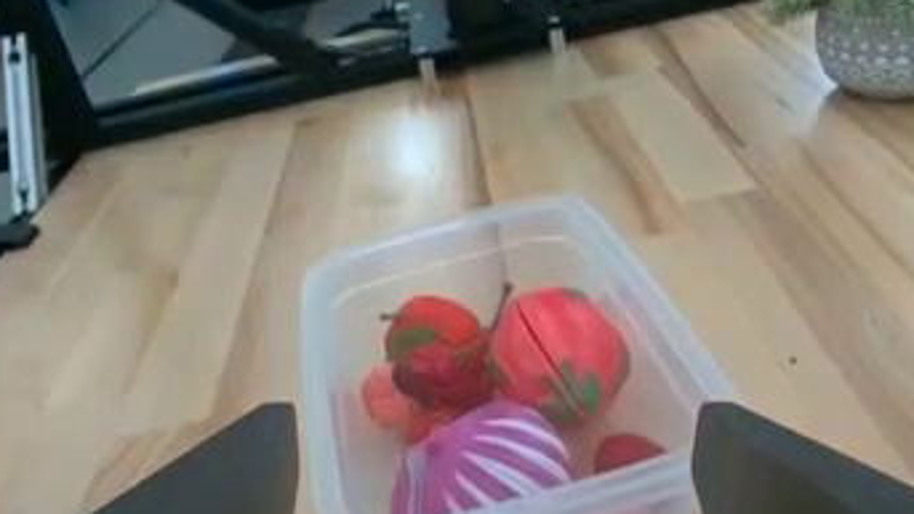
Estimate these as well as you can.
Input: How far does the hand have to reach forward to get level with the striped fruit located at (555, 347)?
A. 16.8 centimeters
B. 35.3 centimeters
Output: A
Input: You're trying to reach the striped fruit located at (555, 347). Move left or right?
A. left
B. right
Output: B
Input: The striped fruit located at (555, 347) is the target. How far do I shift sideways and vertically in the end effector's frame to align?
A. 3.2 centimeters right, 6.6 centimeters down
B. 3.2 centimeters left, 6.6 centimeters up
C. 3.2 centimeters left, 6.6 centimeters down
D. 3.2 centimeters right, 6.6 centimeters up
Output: A
